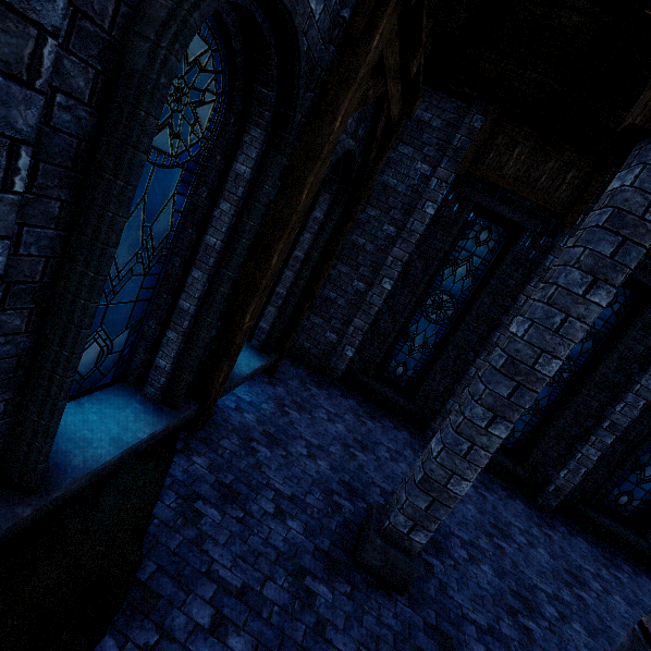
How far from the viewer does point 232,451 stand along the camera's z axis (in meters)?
5.09

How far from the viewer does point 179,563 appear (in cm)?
334

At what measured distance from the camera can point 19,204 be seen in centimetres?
176

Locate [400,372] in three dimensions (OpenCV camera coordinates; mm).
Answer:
(1971, 1254, 9241)

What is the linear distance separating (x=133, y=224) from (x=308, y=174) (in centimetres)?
200

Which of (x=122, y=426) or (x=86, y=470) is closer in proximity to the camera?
(x=86, y=470)

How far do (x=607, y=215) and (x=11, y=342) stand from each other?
192 inches

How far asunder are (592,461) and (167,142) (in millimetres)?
10102

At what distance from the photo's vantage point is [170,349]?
13.2 feet

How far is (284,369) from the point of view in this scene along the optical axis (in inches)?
336

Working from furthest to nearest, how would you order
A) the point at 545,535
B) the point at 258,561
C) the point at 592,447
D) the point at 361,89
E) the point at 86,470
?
the point at 592,447 > the point at 545,535 > the point at 361,89 > the point at 258,561 > the point at 86,470

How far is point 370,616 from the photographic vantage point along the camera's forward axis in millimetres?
3802

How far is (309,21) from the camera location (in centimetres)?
325

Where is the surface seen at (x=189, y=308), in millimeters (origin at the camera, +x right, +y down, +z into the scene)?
(-1524, -190, 3894)

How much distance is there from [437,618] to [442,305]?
6297mm

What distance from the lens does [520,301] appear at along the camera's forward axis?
7858 millimetres

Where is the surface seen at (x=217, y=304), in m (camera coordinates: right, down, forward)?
(-1.23, -0.24, 3.94)

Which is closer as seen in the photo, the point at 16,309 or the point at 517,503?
the point at 16,309

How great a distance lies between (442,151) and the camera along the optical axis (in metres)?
7.85

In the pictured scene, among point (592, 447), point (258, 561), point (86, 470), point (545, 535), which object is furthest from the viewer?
point (592, 447)

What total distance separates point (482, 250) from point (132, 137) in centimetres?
803

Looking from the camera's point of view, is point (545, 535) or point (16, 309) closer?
point (16, 309)

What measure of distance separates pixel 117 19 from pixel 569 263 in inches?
155
